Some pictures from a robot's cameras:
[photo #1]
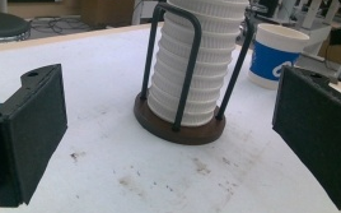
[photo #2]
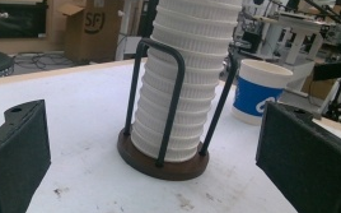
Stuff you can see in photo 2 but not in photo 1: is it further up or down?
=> up
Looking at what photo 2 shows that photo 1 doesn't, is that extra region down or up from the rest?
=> up
